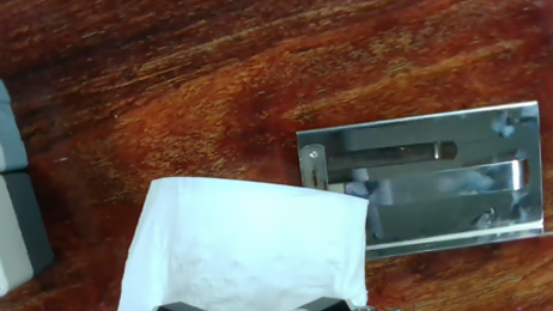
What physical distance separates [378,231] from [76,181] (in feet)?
0.762

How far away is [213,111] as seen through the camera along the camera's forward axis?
0.408 m

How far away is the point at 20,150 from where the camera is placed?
15.48 inches

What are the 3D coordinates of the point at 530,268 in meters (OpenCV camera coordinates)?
(0.195, 0.087, 0.423)

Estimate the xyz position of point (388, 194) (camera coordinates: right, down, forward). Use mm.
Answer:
(84, 29, 410)

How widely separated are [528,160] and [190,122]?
25.5 centimetres

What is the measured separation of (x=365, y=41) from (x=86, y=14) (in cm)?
20.9

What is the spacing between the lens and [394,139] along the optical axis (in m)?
0.411

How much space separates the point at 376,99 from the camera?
1.357 feet

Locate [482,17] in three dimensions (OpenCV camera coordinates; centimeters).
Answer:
(15.4, -10.3, 41.5)

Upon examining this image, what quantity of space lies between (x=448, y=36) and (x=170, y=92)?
213mm

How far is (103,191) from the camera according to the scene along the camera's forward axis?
0.406 m

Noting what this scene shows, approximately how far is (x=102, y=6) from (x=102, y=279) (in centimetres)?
20.6

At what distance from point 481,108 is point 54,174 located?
0.327 meters

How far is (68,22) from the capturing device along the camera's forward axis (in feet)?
1.315

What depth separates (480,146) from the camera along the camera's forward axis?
16.26 inches

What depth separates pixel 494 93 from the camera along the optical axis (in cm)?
41.7

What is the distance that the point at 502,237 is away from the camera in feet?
1.363
